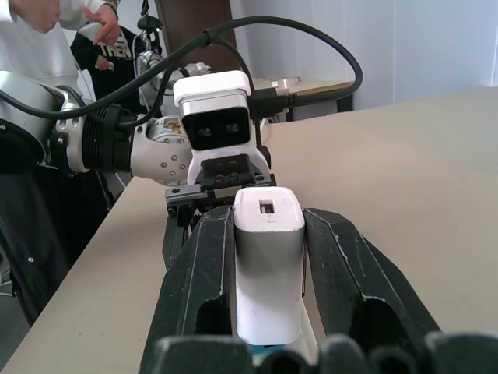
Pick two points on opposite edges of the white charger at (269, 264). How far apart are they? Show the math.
Real size: about 5.8 cm
Edge pixels: (269, 187), (269, 344)
Size in pixels = 344 - 187 = 157 px
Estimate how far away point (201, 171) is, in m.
0.216
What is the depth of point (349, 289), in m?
0.063
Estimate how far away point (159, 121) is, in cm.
28.2
